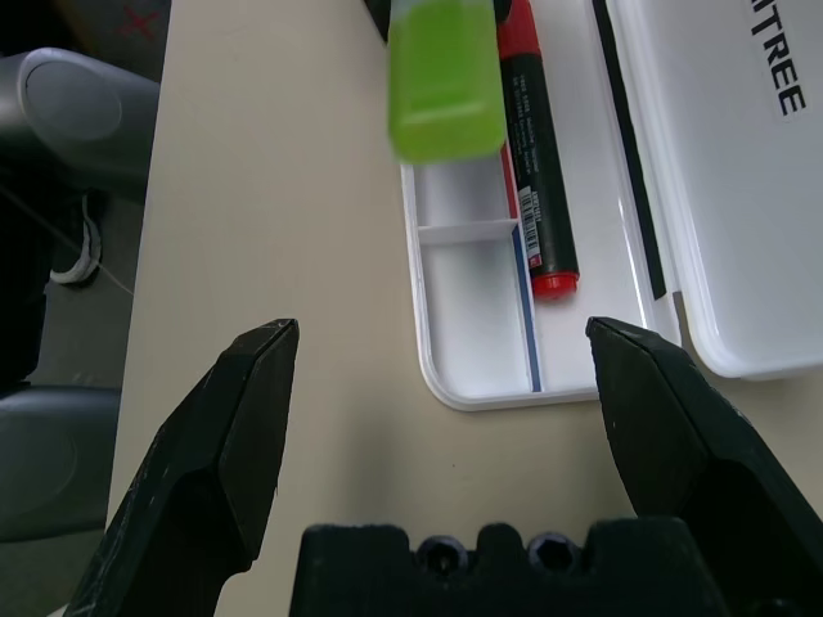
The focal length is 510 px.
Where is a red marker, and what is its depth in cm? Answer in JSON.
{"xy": [534, 154], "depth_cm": 18.1}
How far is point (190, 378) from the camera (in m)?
0.180
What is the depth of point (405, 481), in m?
0.170
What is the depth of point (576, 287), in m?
0.174
